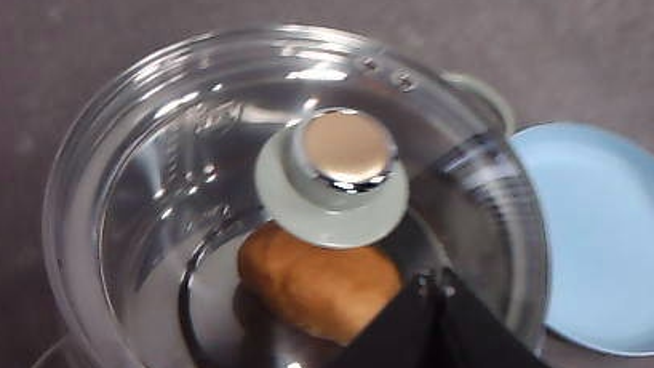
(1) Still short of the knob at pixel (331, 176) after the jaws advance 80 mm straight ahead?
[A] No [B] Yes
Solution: [B]
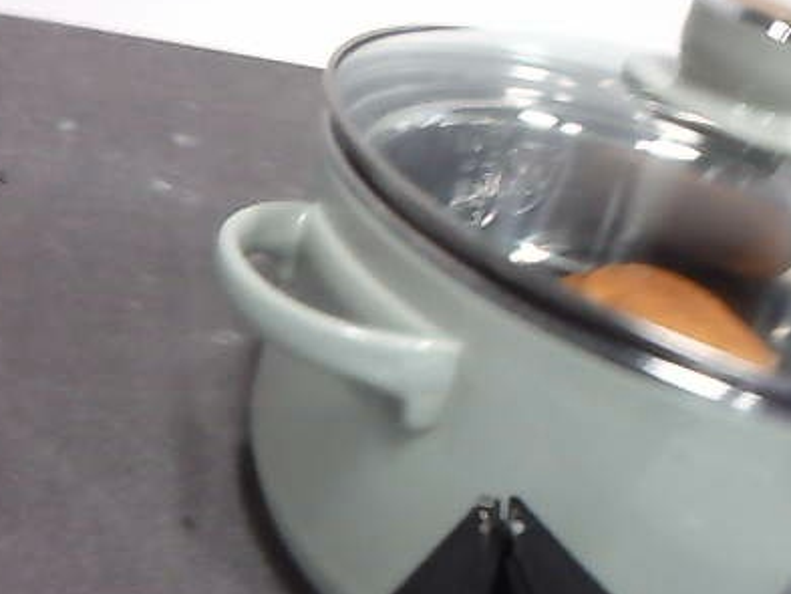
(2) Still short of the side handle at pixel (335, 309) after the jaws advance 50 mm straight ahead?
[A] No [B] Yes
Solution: [B]
